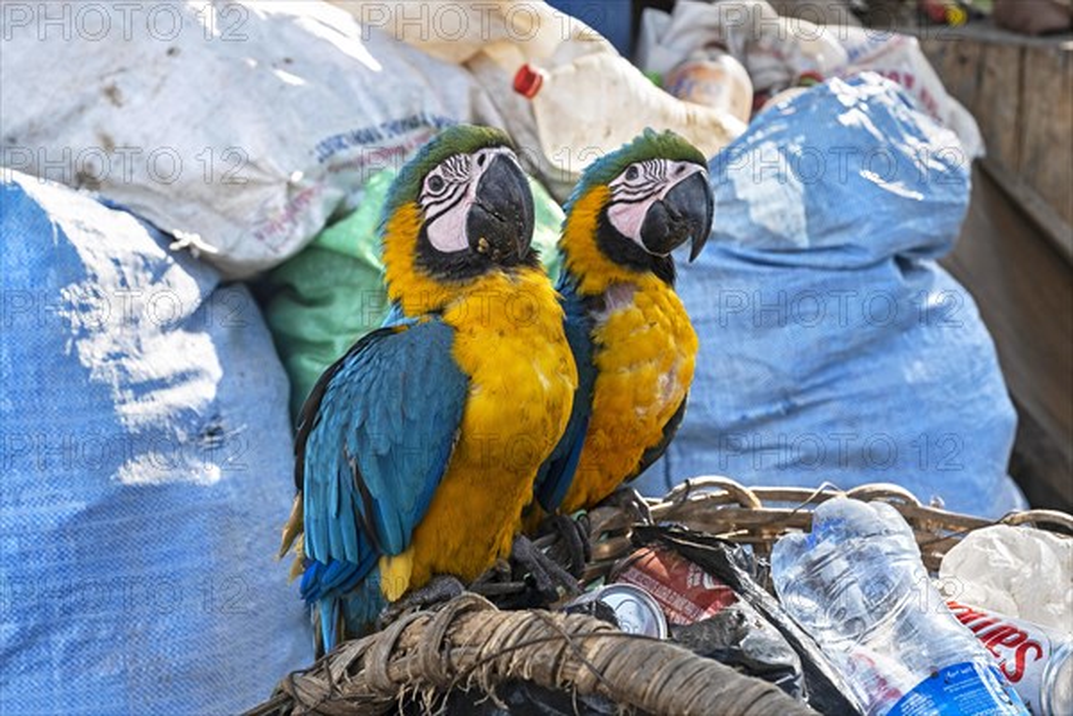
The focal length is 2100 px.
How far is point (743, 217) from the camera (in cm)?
217.9
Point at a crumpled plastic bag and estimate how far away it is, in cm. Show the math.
Pixel: (843, 310)
Opposite edges: (821, 85), (861, 482)
Size in the image = √((861 - 821)² + (482 - 85)²) = 399 px
True size ≈ 41.2 cm
Distance = focal length × true size / size in the image = 2100 × 41.2 / 399 = 216.8 cm
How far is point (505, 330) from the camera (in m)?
1.545
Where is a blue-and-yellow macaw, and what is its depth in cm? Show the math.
Pixel: (433, 394)
Opposite edges: (362, 630), (508, 140)
Size in the image = √((508 - 362)² + (630 - 140)²) = 511 px
True size ≈ 37.9 cm
Distance = focal length × true size / size in the image = 2100 × 37.9 / 511 = 155.8 cm
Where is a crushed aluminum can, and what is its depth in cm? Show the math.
Pixel: (675, 584)
Opposite edges: (625, 561), (725, 607)
Size in the image = √((725 - 625)² + (607 - 561)²) = 110 px
True size ≈ 8.1 cm
Distance = focal length × true size / size in the image = 2100 × 8.1 / 110 = 154.6 cm
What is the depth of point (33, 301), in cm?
183.1
